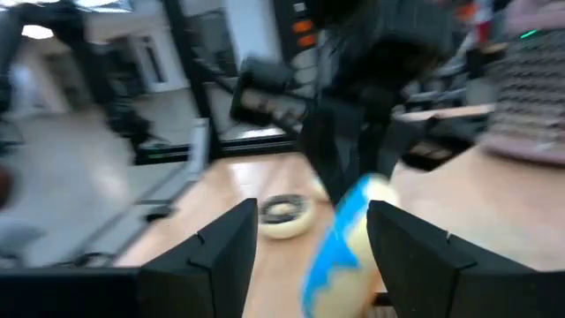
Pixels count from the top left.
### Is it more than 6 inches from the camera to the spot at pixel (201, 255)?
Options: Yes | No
No

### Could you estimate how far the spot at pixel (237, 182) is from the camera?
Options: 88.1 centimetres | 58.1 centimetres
58.1 centimetres

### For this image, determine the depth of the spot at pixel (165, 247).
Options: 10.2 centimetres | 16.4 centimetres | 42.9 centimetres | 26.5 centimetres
42.9 centimetres

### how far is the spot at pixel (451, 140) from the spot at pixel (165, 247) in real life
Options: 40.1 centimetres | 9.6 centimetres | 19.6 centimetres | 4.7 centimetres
40.1 centimetres

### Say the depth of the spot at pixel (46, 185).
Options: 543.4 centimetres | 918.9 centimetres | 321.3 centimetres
321.3 centimetres

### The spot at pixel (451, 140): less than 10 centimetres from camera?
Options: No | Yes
No

